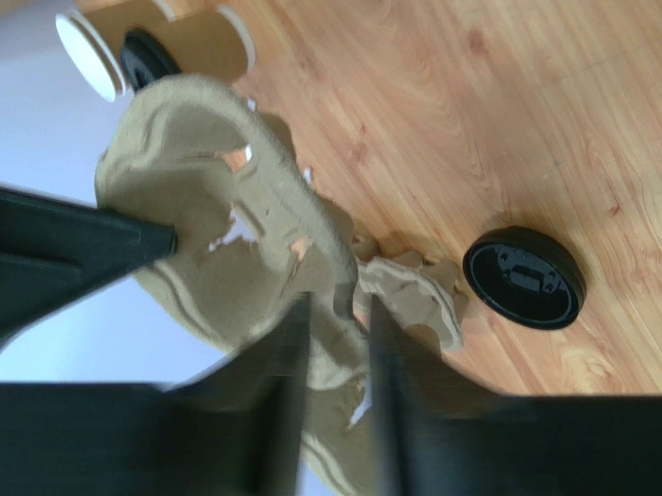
Measured from the camera, the spot at (526, 178) is twelve inches away.
Of the spot at (135, 292) and the spot at (436, 34), the lower depth value goes to the spot at (436, 34).
The 3D distance between the spot at (611, 120) and the spot at (455, 401) comes to nine inches.
